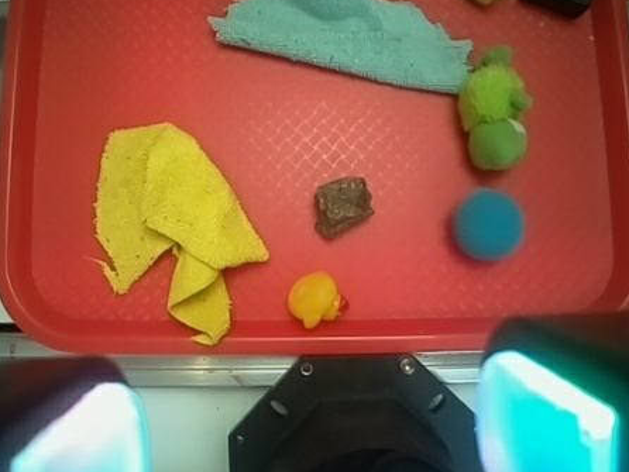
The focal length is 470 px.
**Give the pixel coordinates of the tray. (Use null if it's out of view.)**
x=310, y=328

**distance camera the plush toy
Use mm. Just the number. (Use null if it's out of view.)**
268

